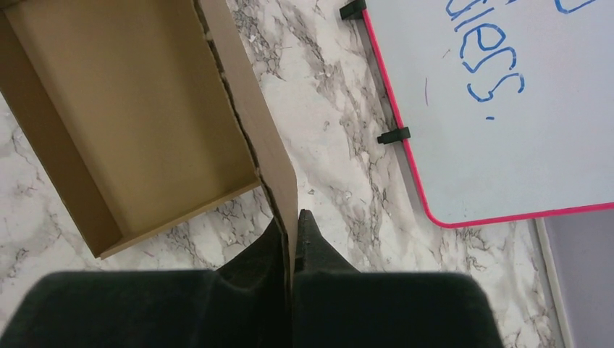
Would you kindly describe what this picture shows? A black gripper is at the edge of a brown panel beside an open, empty brown box on a marble-patterned surface, with a pink-edged white board bearing blue handwriting and black clips at the upper right.
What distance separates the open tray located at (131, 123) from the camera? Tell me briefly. About 32.0cm.
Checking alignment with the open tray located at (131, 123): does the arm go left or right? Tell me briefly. From what I can see, left.
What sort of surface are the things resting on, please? A white and grey marble-patterned surface
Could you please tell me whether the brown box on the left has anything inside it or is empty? It looks empty
